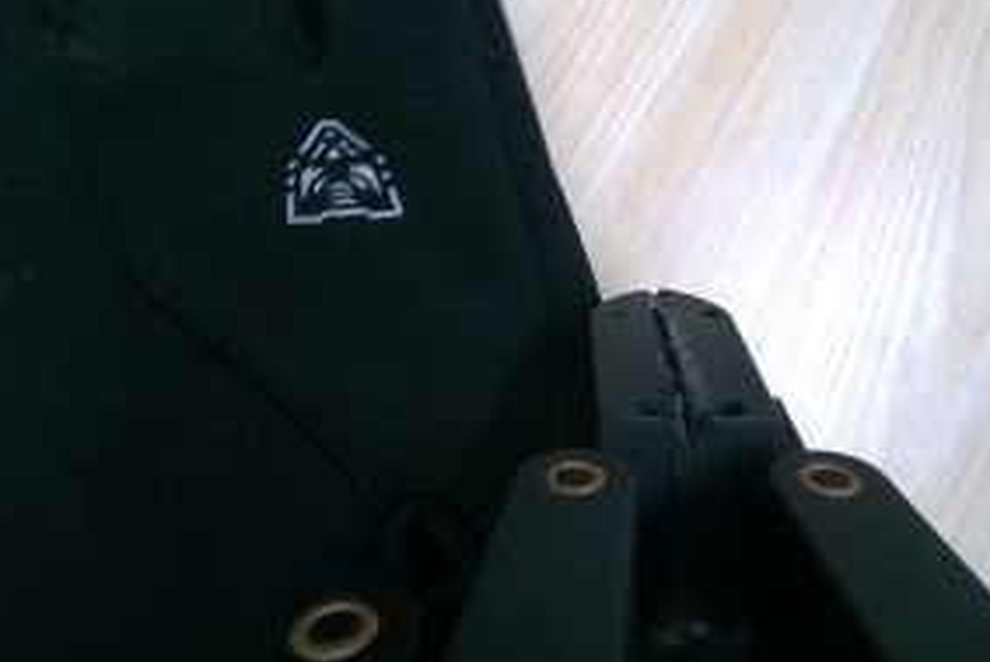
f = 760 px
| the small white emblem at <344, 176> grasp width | 1.3 cm. |
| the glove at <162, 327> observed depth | 9.2 cm. |
